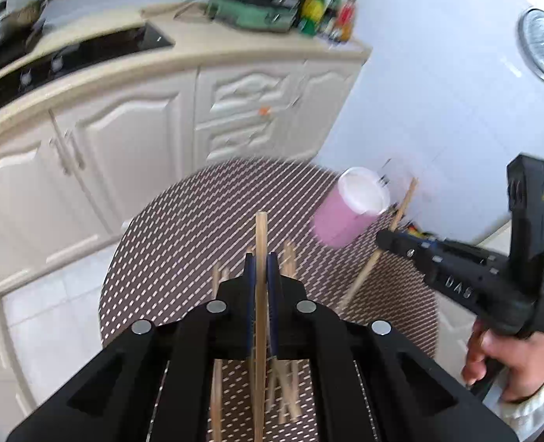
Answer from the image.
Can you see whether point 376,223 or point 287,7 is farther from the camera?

point 287,7

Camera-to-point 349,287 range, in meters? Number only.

0.354

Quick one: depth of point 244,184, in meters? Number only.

0.404

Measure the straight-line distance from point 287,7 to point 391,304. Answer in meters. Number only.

0.895

